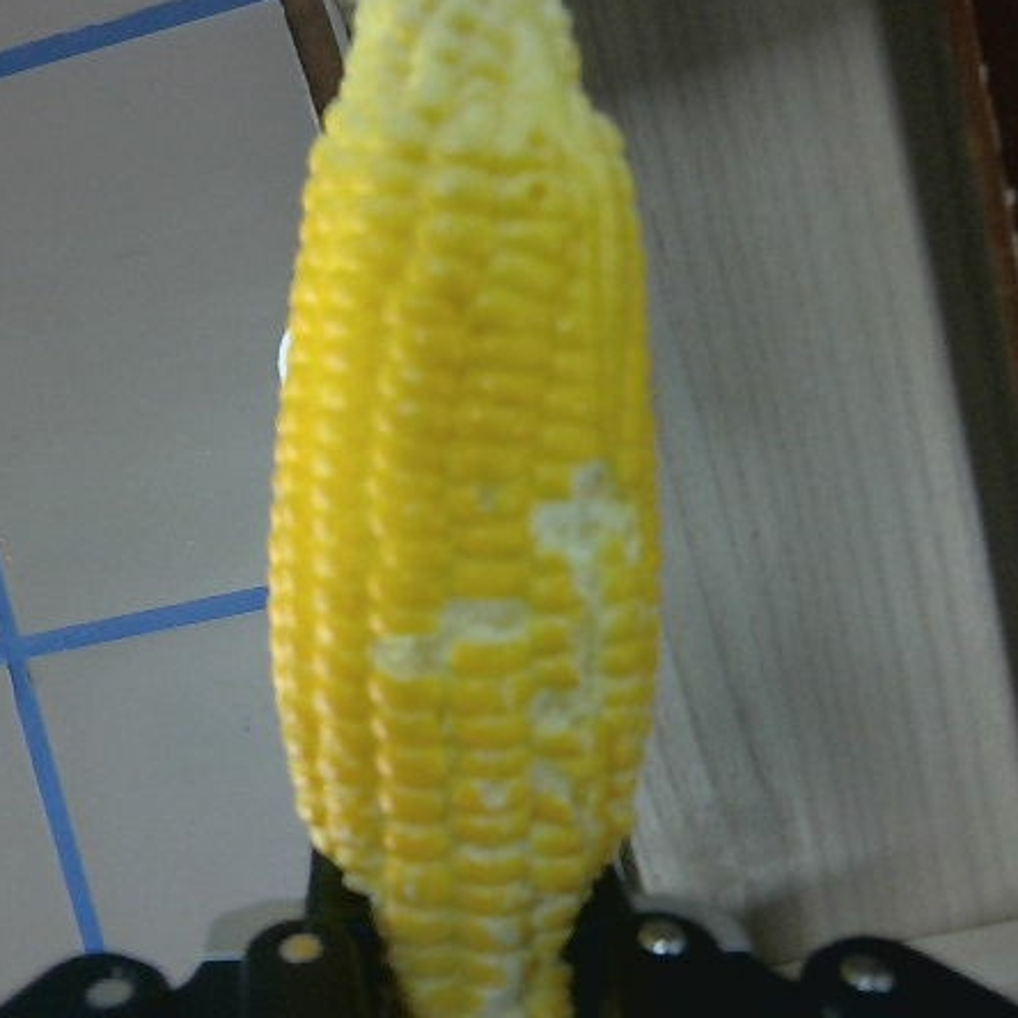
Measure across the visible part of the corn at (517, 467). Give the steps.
Physical span ≈ 4.4 cm
Endpoints: (276, 467), (654, 467)
Span in the image = 654 - 276 = 378 px
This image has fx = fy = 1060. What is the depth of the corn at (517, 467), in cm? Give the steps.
Depth = focal length · physical span / span in the image = 1060 · 4.4 / 378 = 12.3 cm
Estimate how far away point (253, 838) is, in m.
0.48
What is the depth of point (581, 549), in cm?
11.8
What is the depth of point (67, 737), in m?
0.48
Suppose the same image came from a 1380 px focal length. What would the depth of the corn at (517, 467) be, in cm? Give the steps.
Depth = focal length · physical span / span in the image = 1380 · 4.4 / 378 = 16.1 cm
